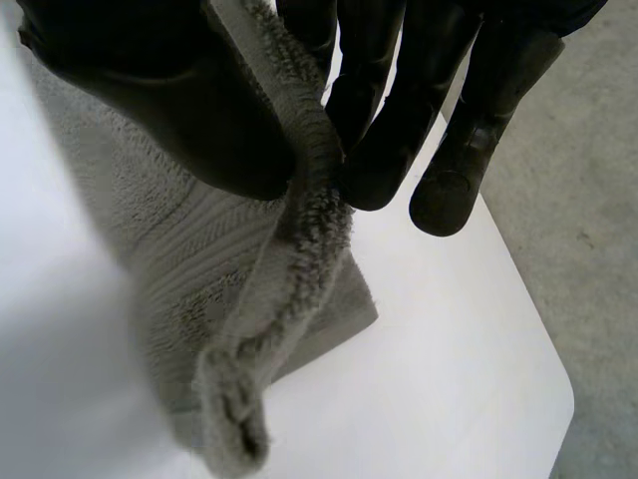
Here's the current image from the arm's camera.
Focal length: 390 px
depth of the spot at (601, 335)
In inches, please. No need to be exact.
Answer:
around 23 in
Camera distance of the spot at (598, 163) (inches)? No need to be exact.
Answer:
around 21 in
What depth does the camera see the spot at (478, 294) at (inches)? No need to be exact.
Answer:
around 21 in
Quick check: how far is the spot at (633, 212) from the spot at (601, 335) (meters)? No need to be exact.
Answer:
around 0.19 m
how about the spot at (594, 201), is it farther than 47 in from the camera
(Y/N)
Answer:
N
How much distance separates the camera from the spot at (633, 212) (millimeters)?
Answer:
around 528 mm
